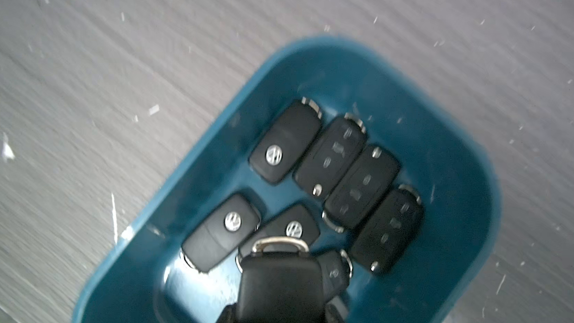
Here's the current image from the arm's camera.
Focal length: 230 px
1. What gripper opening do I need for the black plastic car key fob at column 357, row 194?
3.0 centimetres
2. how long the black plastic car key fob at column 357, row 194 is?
6.5 centimetres
